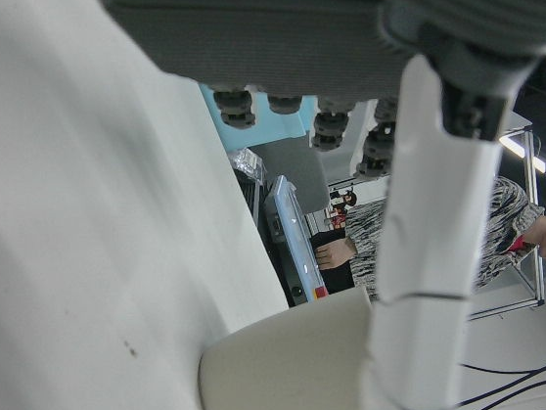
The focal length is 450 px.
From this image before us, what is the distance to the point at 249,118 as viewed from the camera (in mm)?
189

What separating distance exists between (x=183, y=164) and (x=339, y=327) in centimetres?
17.8

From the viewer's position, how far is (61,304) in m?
0.169

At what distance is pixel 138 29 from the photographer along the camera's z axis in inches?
4.07

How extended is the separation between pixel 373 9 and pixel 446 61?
17mm

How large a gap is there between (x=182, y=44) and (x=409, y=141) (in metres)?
0.056

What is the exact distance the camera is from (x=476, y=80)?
3.28 inches

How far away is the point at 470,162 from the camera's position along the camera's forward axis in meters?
0.096

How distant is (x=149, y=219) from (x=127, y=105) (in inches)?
2.88

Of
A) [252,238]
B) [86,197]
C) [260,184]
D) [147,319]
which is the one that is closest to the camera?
[86,197]

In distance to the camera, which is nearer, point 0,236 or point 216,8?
point 216,8

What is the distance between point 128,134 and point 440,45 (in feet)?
0.711

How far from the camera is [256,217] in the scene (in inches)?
25.63

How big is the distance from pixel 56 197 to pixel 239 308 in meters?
0.223

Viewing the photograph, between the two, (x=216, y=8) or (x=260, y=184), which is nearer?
(x=216, y=8)

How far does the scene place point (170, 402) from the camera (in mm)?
225

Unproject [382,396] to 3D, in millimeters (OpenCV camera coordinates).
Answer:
(36, 64, 150)

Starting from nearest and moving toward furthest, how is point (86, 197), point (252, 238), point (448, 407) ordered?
point (448, 407), point (86, 197), point (252, 238)

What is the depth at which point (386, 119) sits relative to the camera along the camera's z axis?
20.3 centimetres

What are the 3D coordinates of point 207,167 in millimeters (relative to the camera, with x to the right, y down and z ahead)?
(-59, -34, 411)

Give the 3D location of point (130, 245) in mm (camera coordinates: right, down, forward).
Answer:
(-72, 20, 232)

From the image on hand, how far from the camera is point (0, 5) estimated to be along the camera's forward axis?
186 mm

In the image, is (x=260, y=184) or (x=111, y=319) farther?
(x=260, y=184)
